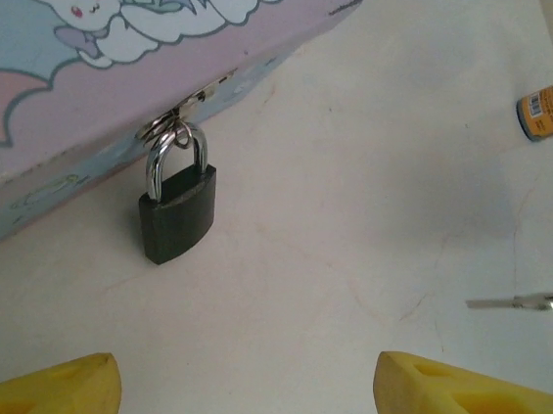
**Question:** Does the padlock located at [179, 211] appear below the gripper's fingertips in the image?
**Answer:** no

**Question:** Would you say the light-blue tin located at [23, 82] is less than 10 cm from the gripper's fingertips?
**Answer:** yes

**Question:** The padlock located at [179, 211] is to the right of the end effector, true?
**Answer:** no

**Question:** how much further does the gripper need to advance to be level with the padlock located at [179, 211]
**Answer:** 5.0 cm

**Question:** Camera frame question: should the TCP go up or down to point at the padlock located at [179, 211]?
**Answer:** up

